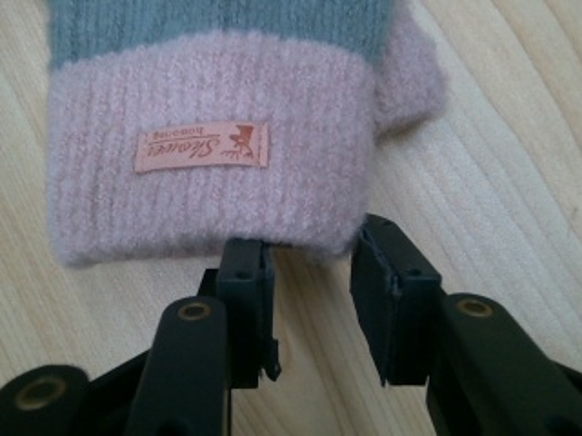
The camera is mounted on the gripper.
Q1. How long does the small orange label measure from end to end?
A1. 0.035 m.

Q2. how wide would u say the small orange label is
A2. 0.011 m.

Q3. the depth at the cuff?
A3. 0.103 m.

